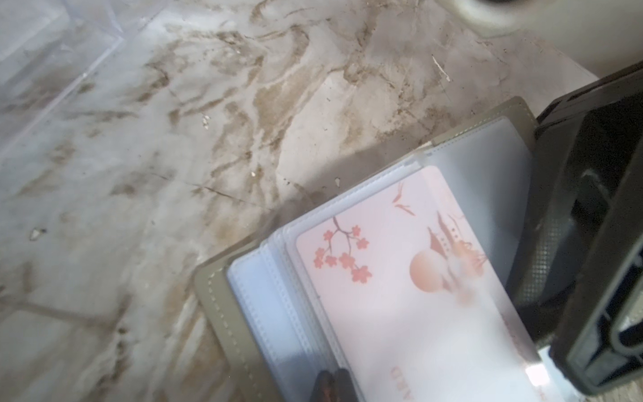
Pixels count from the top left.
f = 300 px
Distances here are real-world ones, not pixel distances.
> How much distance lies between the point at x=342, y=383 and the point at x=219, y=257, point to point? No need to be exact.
6 centimeters
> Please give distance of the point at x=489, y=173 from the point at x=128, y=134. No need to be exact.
13 centimeters
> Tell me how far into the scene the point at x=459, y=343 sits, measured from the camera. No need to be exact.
9 centimeters
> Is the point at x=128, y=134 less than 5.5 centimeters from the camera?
Nope
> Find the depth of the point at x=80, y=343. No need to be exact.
9 centimeters
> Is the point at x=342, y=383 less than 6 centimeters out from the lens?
Nope
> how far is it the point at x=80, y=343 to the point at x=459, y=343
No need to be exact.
11 centimeters
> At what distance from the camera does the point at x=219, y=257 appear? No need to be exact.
11 centimeters
